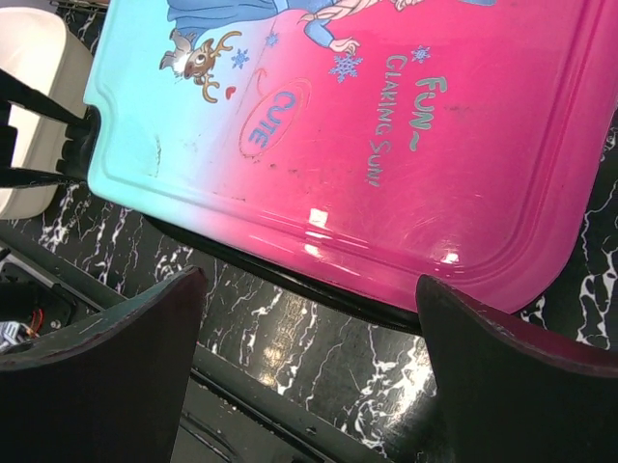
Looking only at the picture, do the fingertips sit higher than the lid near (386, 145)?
No
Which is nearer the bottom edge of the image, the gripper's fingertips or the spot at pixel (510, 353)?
The spot at pixel (510, 353)
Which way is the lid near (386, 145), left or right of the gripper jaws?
Right
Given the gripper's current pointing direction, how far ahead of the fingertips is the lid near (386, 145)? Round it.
9 centimeters
